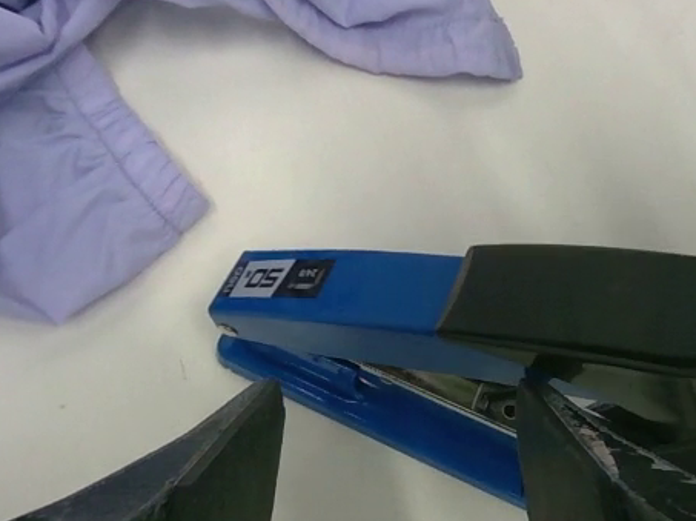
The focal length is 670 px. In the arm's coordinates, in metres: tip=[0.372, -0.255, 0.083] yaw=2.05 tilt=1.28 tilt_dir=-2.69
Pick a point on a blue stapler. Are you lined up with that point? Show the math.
Blue stapler: pixel (361, 291)
Going straight down, the gripper lands at: (385, 447)
Gap right in the image ~ -0.009 m
Gap up in the image ~ 0.025 m
Image right, in the arm's axes = (cos(yaw), sin(yaw)) = (cos(2.05), sin(2.05)) = (-0.461, 0.887)
Image up, in the arm's axes = (-sin(yaw), cos(yaw)) = (-0.887, -0.461)
Move = gap right * image right + gap up * image up = -0.009 * (-0.461, 0.887) + 0.025 * (-0.887, -0.461) = (-0.018, -0.020) m
Target = tip + move = (0.372, -0.255) + (-0.018, -0.020) = (0.354, -0.275) m
Length of the move = sqrt((-0.018)**2 + (-0.020)**2) = 0.027 m
Lined up (within 0.02 m)? 0.027 >= 0.02, so no
